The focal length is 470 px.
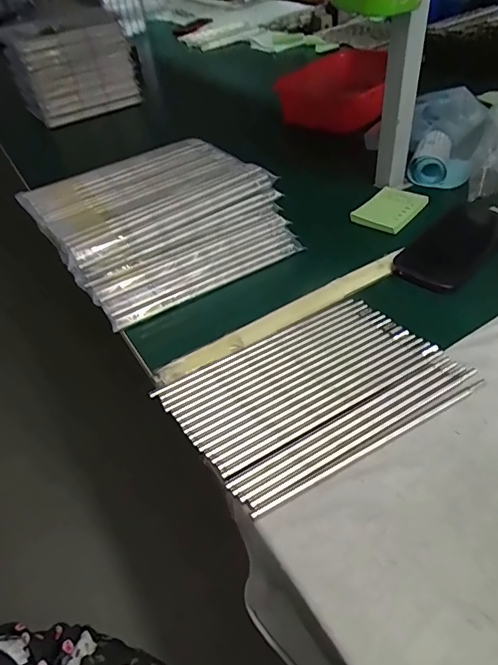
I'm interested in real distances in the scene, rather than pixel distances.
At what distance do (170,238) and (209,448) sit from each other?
0.246 m

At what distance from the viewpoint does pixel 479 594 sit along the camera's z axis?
30.3cm

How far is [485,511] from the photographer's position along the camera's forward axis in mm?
345

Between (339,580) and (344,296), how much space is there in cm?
30.5

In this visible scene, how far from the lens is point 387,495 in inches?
14.12

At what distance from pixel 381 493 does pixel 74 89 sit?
1.147m

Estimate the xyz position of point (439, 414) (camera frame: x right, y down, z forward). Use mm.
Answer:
(163, 70, 405)

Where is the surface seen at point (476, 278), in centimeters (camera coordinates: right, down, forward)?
(25.7, -6.1, 53.7)

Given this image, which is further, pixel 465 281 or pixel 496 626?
pixel 465 281

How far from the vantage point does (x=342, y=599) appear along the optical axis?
1.013 feet

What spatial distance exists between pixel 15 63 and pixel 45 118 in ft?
0.626

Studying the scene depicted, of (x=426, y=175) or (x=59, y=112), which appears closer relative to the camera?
(x=426, y=175)

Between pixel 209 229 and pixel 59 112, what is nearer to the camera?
pixel 209 229

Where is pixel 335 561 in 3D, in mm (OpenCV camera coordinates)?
(60, 160, 327)

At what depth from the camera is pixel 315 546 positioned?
0.336m

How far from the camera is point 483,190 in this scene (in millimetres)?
658

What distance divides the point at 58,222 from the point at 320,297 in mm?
302

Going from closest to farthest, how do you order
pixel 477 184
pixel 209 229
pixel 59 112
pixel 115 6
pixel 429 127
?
pixel 209 229 < pixel 477 184 < pixel 429 127 < pixel 59 112 < pixel 115 6

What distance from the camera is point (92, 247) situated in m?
0.480

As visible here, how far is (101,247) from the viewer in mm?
483

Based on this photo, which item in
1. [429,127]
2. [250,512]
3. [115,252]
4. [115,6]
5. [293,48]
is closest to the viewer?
[250,512]

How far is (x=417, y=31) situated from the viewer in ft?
1.876

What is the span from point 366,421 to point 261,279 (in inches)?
10.26
